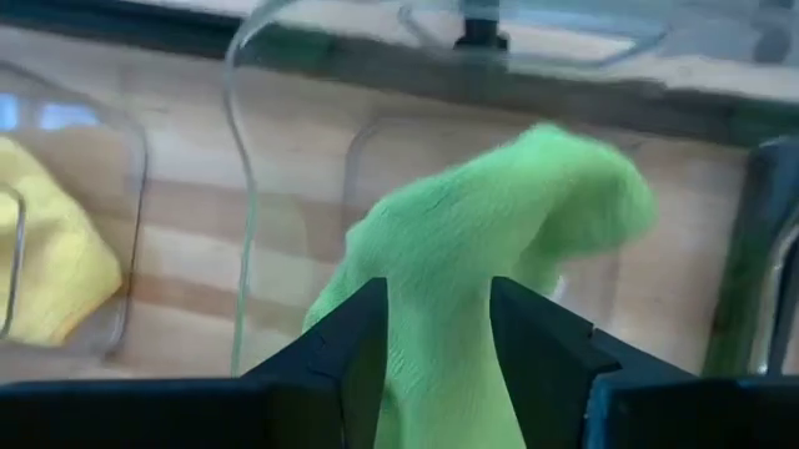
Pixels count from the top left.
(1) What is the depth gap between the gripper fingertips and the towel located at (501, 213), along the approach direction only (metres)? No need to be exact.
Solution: 0.02 metres forward.
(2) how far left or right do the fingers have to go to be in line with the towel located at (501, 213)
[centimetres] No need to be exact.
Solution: Around 2 centimetres to the right.
